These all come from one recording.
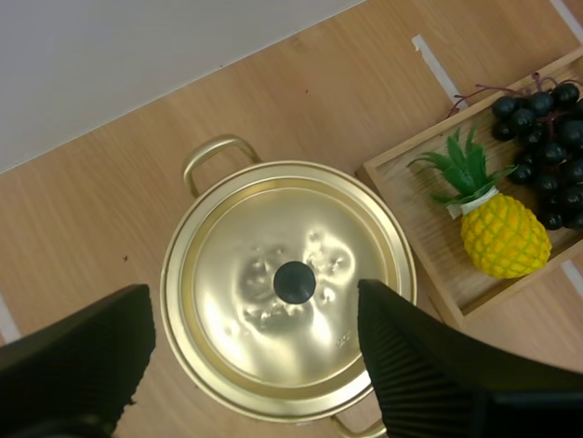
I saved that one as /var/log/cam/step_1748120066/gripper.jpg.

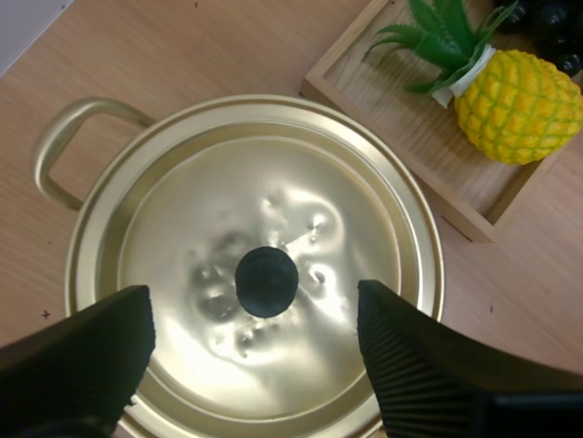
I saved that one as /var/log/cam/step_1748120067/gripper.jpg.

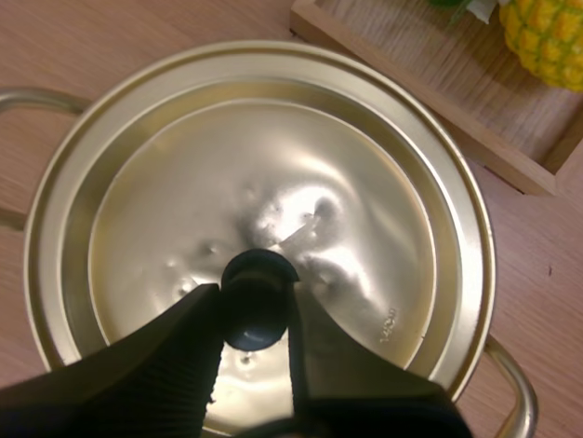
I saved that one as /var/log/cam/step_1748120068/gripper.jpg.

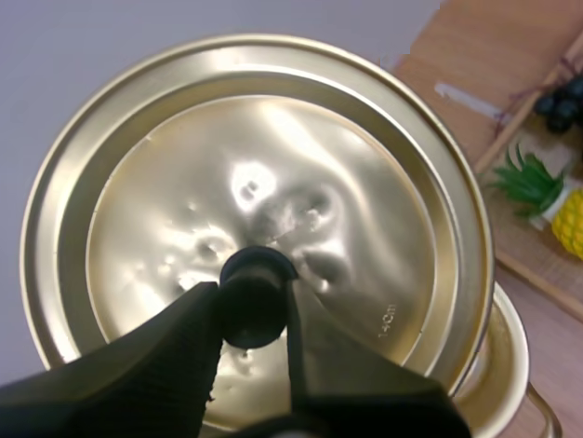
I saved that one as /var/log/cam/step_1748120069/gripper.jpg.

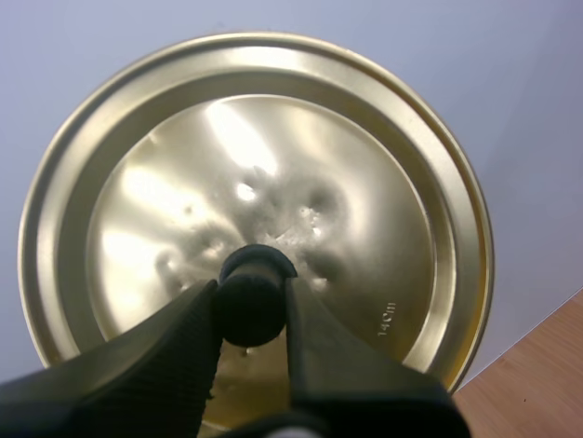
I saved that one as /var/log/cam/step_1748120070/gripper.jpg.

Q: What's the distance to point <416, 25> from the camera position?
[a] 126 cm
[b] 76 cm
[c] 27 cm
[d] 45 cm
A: [c] 27 cm
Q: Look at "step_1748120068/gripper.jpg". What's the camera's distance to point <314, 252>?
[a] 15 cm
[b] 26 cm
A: [a] 15 cm
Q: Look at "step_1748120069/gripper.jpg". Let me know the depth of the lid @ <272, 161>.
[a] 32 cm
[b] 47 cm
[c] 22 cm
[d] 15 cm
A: [d] 15 cm
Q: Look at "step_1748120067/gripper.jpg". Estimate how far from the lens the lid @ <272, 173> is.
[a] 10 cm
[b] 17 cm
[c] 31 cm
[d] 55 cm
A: [b] 17 cm
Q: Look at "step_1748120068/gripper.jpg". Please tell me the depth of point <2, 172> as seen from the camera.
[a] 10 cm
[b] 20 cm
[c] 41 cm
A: [b] 20 cm
